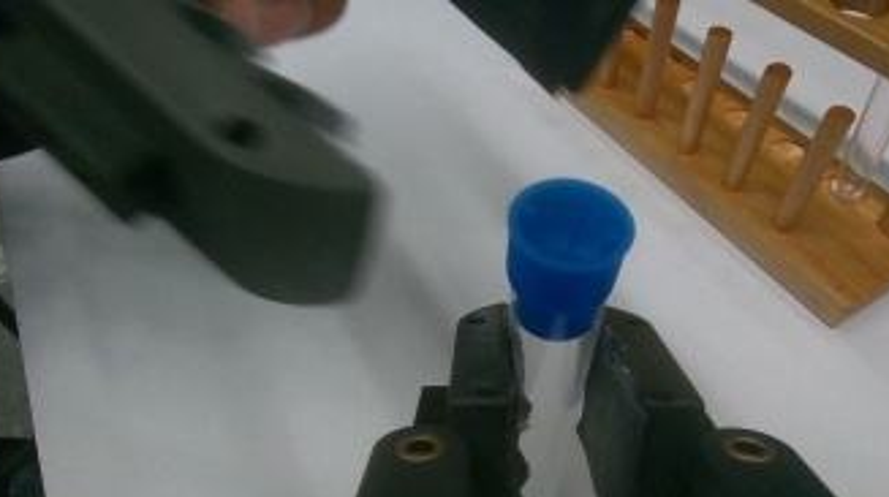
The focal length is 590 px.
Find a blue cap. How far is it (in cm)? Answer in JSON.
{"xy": [569, 221], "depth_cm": 6.7}
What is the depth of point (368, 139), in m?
0.31
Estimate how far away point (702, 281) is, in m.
0.26
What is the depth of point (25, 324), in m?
0.25
